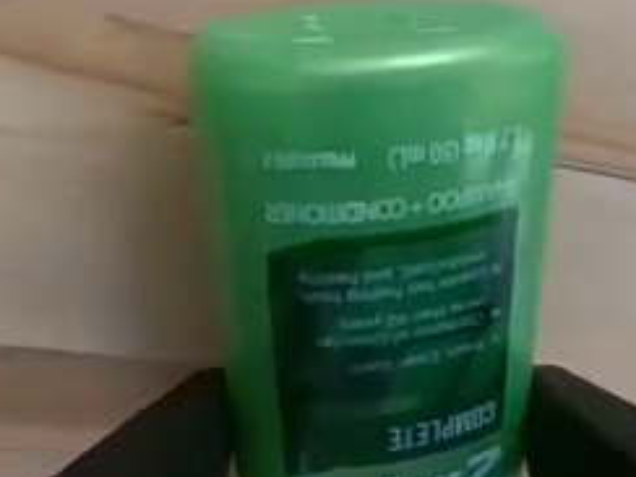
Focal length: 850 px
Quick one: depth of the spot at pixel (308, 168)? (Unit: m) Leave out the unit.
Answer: 0.080
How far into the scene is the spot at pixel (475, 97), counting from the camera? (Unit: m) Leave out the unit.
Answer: 0.080
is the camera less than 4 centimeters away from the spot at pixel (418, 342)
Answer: no
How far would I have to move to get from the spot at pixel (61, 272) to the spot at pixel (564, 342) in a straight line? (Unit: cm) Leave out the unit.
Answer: 7.5
